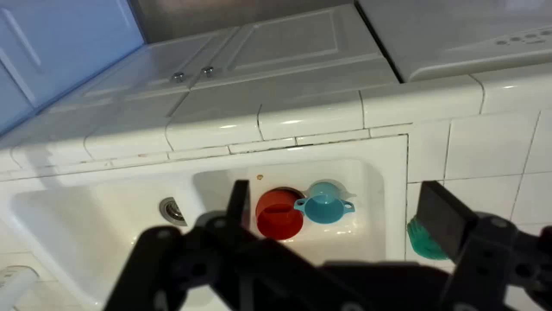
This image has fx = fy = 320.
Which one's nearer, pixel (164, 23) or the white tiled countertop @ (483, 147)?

The nearer one is the white tiled countertop @ (483, 147).

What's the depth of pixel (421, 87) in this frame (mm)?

Pixel (421, 87) sits about 450 mm away.

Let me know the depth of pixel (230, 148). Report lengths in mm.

The depth is 515 mm.

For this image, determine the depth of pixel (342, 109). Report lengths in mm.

The camera is 461 mm from pixel (342, 109).

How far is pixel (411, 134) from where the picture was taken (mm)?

467 mm.

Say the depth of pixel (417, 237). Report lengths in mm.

546 mm or so.

